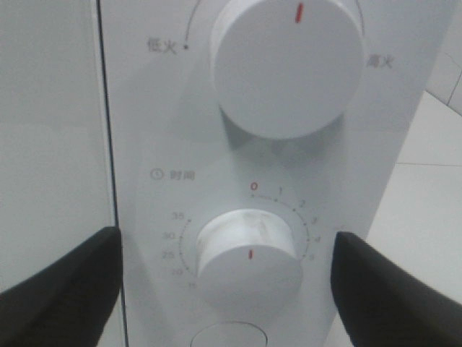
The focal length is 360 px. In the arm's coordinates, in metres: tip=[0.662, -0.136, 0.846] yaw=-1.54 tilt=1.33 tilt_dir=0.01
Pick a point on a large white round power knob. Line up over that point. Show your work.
Large white round power knob: at (289, 65)
Spot straight below the gripper: (232, 254)
Error right in the image ≈ 0.005 m
Error up in the image ≈ 0.000 m
Image right, in the arm's axes = (cos(yaw), sin(yaw)) = (cos(-1.54), sin(-1.54)) = (0.031, -1.000)
Image up, in the arm's axes = (-sin(yaw), cos(yaw)) = (1.000, 0.031)
Move = error right × image right + error up × image up = 0.005 × (0.031, -1.000) + 0.000 × (1.000, 0.031) = (0.000, -0.005) m
New position = tip + move = (0.662, -0.136) + (0.000, -0.005) = (0.662, -0.141) m
Distance to move = √(0.000² + (-0.005)²) = 0.005 m
Lined up already (within 0.02 m)? 0.005 < 0.02, so yes
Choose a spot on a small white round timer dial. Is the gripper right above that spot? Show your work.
Small white round timer dial: at (249, 253)
Spot straight below the gripper: (232, 254)
Error right in the image ≈ 0.004 m
Error up in the image ≈ -0.004 m
Image right, in the arm's axes = (cos(yaw), sin(yaw)) = (cos(-1.54), sin(-1.54)) = (0.031, -1.000)
Image up, in the arm's axes = (-sin(yaw), cos(yaw)) = (1.000, 0.031)
Move = error right × image right + error up × image up = 0.004 × (0.031, -1.000) + (-0.004) × (1.000, 0.031) = (-0.004, -0.004) m
New position = tip + move = (0.662, -0.136) + (-0.004, -0.004) = (0.658, -0.140) m
Distance to move = √((-0.004)² + (-0.004)²) = 0.006 m
Lined up (within 0.02 m)? 0.006 < 0.02, so yes
